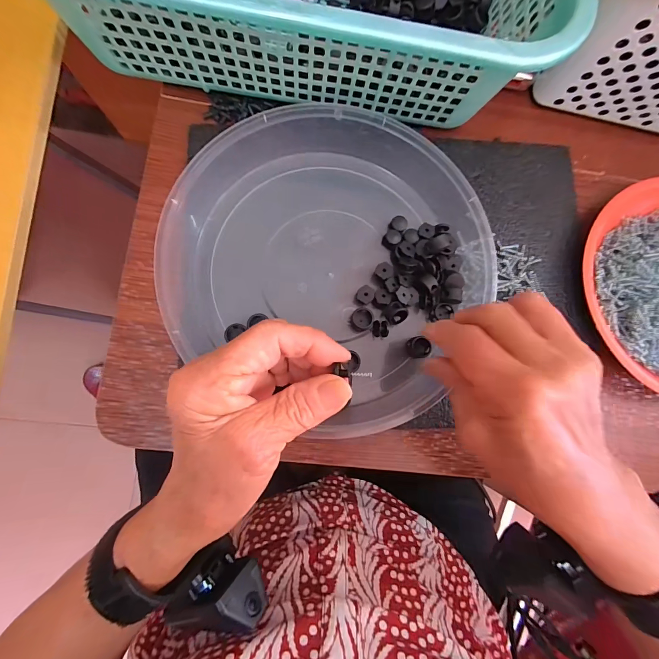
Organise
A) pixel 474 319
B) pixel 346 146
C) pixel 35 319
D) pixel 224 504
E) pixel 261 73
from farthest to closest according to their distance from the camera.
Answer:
pixel 35 319 > pixel 346 146 > pixel 261 73 > pixel 474 319 > pixel 224 504

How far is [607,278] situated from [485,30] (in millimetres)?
243

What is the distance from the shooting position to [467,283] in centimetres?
27.4

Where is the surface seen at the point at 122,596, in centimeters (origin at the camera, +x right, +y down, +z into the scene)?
(-10.5, 13.6, 16.7)

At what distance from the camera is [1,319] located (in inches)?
9.67

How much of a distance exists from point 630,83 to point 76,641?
562mm

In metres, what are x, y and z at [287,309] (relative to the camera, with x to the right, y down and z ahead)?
(-0.033, -0.015, 0.257)

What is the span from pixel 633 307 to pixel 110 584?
1.311 feet

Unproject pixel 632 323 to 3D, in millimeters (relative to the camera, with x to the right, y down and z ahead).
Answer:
(248, -5, 269)

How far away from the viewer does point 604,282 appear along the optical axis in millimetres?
269

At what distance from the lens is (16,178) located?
0.256 meters

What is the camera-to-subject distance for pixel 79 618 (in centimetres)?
19.7

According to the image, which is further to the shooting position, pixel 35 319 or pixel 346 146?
pixel 35 319

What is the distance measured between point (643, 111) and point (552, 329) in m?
0.286

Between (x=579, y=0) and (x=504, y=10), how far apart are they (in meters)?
0.093

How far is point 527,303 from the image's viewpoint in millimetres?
185

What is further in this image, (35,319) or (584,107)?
(35,319)

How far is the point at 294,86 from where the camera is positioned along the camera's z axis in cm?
26.0

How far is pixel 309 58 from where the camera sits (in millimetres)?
228

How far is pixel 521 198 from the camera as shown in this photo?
296 millimetres

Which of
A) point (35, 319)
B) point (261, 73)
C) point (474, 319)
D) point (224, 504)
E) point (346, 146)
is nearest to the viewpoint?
point (224, 504)

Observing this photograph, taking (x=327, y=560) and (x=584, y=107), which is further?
(x=584, y=107)

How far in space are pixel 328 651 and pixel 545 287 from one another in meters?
0.305
